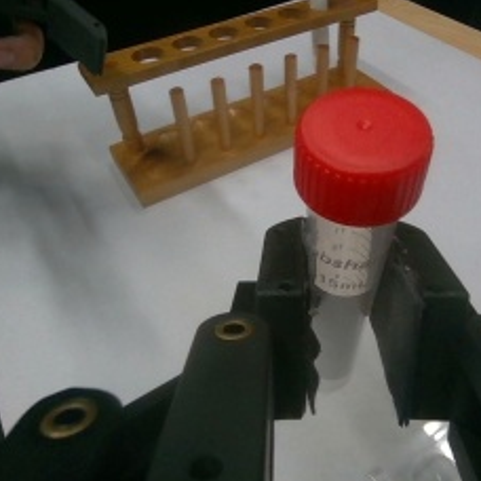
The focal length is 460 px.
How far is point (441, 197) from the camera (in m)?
0.34
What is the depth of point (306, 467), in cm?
21.3
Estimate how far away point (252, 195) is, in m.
0.34
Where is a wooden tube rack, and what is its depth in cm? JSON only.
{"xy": [174, 157], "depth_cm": 35.0}
